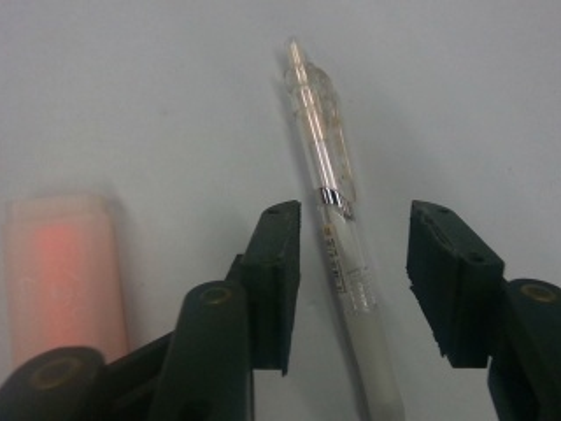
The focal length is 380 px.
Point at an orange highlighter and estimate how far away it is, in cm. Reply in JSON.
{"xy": [65, 307], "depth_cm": 10.4}
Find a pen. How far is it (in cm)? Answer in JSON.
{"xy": [307, 81], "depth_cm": 14.0}
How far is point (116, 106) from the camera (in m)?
0.126
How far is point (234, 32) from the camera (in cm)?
13.7
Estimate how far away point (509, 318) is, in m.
0.066
